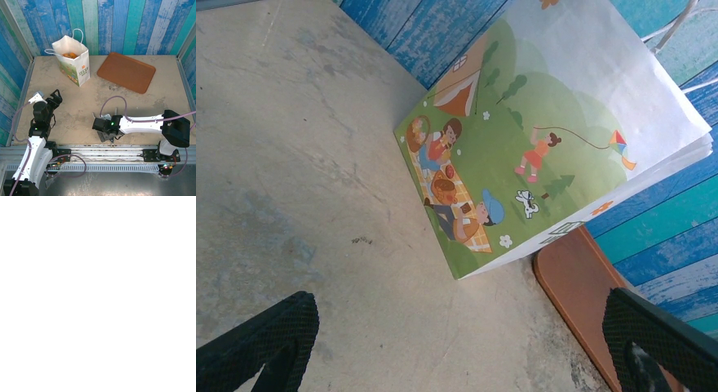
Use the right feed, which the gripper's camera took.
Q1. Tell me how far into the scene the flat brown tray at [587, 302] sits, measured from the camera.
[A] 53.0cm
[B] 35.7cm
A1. [A]

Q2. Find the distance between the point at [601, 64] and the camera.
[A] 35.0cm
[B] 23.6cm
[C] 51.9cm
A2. [B]

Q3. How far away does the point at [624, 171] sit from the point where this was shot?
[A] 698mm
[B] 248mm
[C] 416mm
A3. [B]

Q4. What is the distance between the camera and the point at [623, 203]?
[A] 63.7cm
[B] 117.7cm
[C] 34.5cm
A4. [A]

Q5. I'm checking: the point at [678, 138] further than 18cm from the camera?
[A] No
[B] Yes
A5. [B]

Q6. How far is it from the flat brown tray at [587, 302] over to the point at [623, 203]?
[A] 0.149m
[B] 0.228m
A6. [B]

